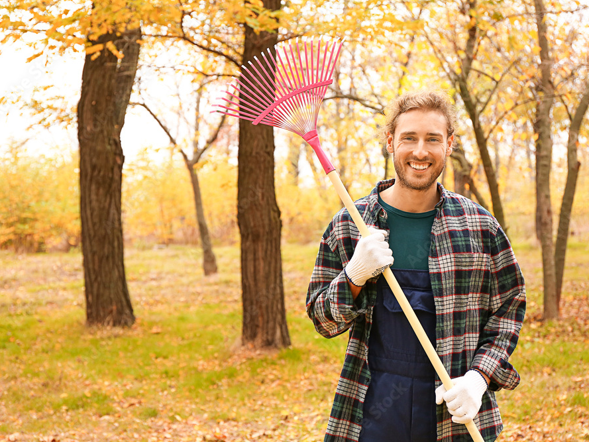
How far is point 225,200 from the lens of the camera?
2076cm

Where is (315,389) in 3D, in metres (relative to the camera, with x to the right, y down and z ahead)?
(0.23, 1.83, 5.80)

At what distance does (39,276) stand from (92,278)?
5.77m

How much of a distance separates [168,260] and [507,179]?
14689mm

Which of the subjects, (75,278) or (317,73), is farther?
(75,278)

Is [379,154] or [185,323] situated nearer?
[185,323]

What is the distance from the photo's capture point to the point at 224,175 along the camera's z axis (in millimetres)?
19278

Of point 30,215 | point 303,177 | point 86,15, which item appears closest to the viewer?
point 86,15

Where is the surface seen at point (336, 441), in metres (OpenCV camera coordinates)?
(0.17, 0.91, 2.20)

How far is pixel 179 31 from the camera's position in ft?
20.9

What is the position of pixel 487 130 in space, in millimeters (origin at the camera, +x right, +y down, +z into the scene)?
(4115, -1924, 11412)

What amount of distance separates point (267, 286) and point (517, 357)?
3102 mm

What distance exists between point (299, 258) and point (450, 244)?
46.3 feet

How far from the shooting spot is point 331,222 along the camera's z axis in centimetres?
240

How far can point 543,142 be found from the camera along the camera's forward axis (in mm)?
7610

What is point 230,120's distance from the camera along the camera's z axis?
15.0 m

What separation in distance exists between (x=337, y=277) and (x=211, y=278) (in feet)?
36.5

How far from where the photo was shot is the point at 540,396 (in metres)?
5.15

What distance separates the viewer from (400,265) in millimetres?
2231

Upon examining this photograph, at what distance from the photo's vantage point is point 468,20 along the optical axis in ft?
23.9

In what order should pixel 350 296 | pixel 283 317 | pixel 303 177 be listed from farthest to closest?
pixel 303 177, pixel 283 317, pixel 350 296

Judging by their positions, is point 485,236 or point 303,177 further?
point 303,177

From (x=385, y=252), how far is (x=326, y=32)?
173 inches
